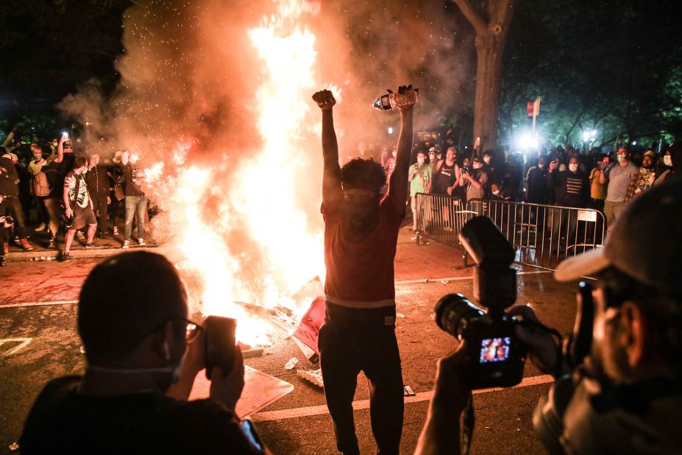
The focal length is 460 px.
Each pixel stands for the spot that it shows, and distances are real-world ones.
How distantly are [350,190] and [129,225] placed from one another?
9291 mm

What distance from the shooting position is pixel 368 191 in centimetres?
293

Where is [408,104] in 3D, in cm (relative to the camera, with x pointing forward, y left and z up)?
(319, -47, 85)

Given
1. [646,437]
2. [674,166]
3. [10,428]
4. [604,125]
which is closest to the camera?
[646,437]

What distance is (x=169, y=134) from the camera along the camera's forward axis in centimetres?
1062

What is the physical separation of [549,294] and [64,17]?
20380 millimetres

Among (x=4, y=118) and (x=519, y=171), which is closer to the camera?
(x=519, y=171)

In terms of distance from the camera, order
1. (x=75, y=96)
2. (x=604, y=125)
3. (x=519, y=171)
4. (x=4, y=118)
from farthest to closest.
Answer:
1. (x=604, y=125)
2. (x=4, y=118)
3. (x=75, y=96)
4. (x=519, y=171)

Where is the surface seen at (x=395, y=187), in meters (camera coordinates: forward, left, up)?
(3.04, -0.36, 0.26)

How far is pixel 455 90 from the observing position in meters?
25.8

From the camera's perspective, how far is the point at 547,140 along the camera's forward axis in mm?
38906

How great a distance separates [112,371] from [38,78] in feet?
85.9

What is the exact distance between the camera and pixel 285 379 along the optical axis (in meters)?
4.64

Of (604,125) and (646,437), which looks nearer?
(646,437)

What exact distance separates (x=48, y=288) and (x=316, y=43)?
6880 mm

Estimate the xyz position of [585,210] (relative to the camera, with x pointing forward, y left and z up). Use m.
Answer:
(8.29, -4.37, 0.31)

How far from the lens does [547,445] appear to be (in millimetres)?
1184

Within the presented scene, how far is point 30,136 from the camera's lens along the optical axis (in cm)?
2948

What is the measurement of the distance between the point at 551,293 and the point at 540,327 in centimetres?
633

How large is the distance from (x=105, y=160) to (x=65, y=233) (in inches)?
87.6

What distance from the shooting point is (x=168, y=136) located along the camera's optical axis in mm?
10727

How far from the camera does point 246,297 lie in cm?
665
